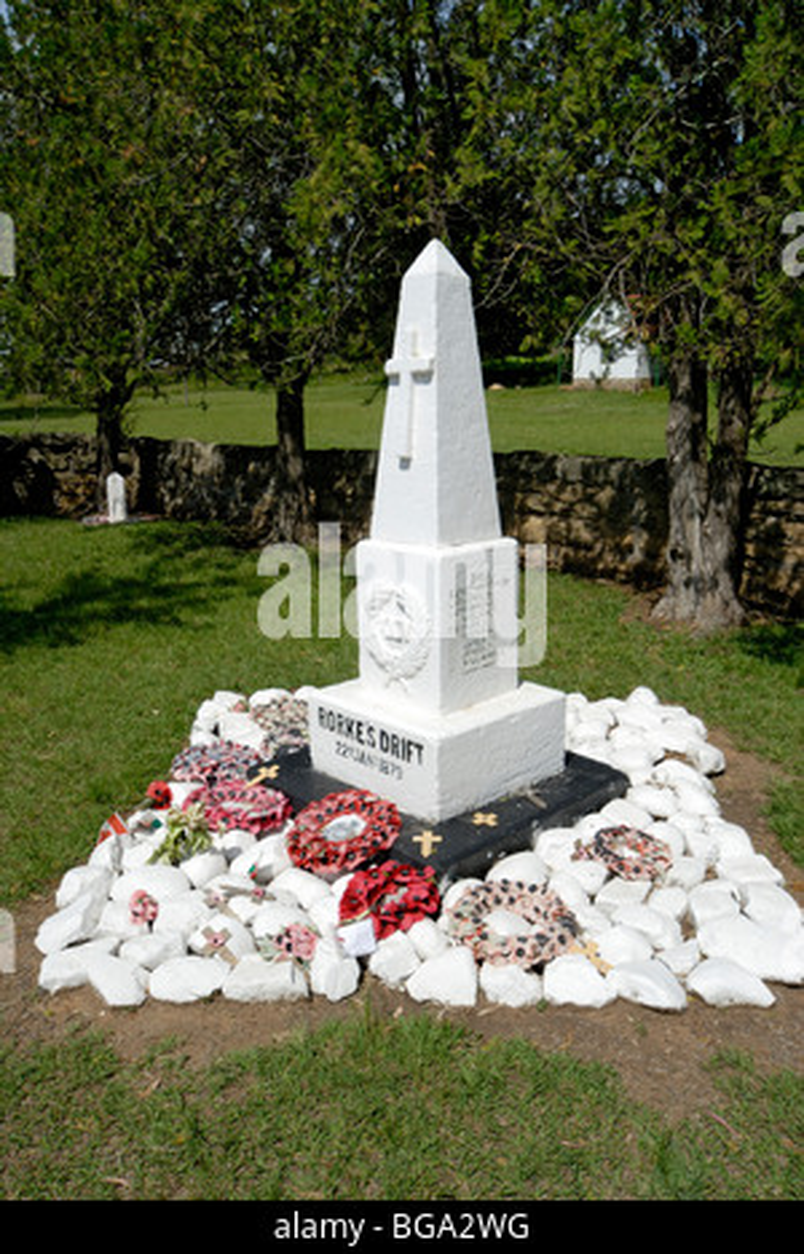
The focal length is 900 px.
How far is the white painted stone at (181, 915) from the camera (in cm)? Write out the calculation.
Edges: (157, 915), (209, 915)
Physical size ~ 21.7 cm
Size in pixels = 209 - 157 = 52 px
Distance from the camera = focal length * physical size / size in pixels = 900 * 21.7 / 52 = 375.6 cm
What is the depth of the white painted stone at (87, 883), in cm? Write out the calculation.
Edges: (55, 899), (111, 872)
Physical size ~ 28.0 cm
Size in pixels = sqrt((111 - 55)**2 + (899 - 872)**2) = 62 px
Distance from the camera = focal length * physical size / size in pixels = 900 * 28.0 / 62 = 406.5 cm
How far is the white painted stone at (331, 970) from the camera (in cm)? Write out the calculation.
Edges: (334, 938), (334, 1002)
Physical size ~ 24.6 cm
Size in pixels = 1002 - 938 = 64 px
Distance from the camera = focal length * physical size / size in pixels = 900 * 24.6 / 64 = 345.9 cm
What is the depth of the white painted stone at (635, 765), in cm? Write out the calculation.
Edges: (610, 761), (654, 761)
Physical size ~ 25.7 cm
Size in pixels = 654 - 610 = 44 px
Distance from the camera = focal length * physical size / size in pixels = 900 * 25.7 / 44 = 525.7 cm
